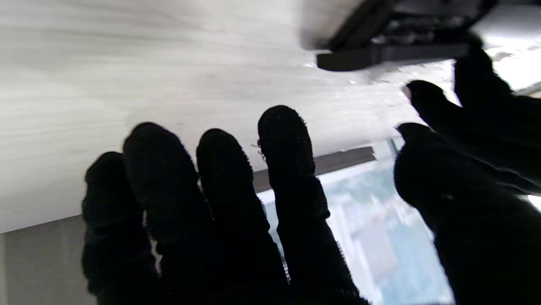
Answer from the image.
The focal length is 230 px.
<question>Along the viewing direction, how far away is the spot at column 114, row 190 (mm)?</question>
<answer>around 80mm</answer>
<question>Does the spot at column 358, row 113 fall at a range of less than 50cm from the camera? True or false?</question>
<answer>true</answer>
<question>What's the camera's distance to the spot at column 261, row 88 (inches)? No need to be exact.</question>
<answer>around 5in</answer>
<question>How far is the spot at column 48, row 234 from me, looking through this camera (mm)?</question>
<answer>around 317mm</answer>
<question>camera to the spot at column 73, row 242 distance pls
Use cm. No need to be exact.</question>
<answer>around 33cm</answer>
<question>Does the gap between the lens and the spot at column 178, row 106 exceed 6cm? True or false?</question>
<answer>true</answer>
